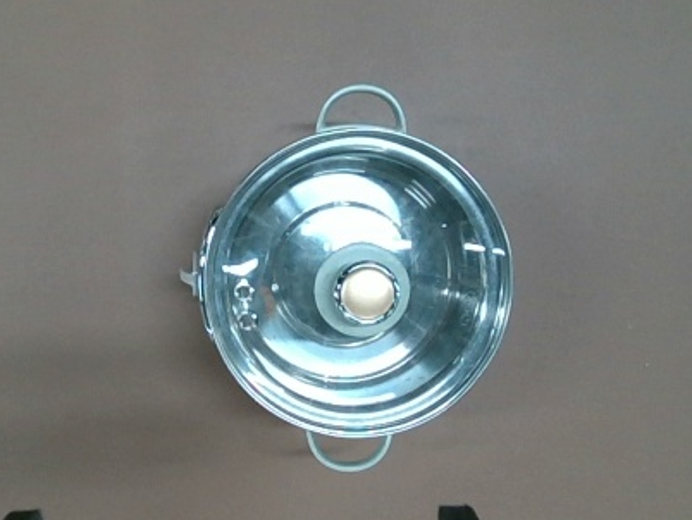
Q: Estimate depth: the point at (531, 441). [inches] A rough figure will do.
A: about 27 inches
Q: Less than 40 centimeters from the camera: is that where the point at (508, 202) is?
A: no
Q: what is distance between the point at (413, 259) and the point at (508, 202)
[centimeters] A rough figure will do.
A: about 13 centimeters
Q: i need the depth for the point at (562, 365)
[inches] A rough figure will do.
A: about 27 inches
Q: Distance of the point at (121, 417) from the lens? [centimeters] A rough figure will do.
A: about 63 centimeters
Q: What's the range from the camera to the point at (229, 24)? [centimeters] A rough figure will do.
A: about 63 centimeters
